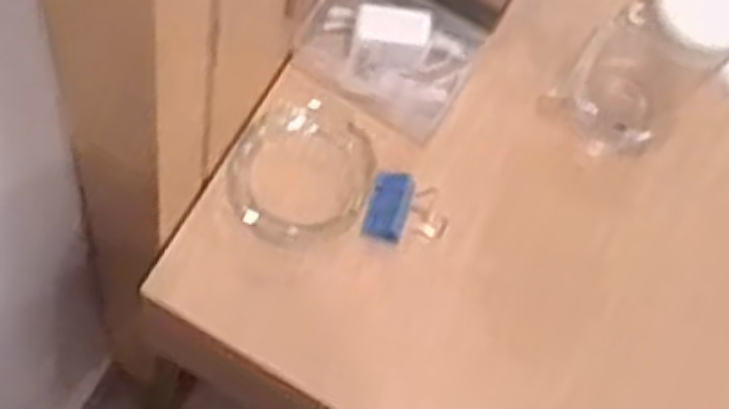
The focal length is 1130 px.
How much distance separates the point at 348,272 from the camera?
2.755ft

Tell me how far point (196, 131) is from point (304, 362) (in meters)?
0.197

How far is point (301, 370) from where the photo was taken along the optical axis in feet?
2.685

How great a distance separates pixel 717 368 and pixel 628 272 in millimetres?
89

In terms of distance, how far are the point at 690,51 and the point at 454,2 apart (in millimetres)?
182

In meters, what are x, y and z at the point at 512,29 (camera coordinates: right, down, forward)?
(0.116, -0.140, 0.935)

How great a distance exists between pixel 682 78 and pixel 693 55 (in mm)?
87

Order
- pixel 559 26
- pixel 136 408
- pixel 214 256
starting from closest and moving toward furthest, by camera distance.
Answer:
1. pixel 214 256
2. pixel 559 26
3. pixel 136 408

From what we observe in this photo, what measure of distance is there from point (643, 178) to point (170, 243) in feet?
1.173

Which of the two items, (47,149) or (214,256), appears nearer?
(47,149)

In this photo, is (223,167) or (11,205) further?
(223,167)

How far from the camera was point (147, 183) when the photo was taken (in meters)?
0.699

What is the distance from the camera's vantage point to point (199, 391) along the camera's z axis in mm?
1346

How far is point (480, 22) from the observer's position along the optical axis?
885 millimetres

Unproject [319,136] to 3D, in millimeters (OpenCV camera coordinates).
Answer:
(-35, -51, 855)

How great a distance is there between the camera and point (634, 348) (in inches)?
33.47

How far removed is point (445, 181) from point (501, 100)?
85 mm

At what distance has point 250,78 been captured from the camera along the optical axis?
0.816 metres

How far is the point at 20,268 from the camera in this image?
0.753 metres

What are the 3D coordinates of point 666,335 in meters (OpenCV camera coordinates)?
(0.212, 0.094, 0.858)

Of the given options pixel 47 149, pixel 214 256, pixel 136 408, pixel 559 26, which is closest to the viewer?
pixel 47 149

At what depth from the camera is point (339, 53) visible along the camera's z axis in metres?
0.884
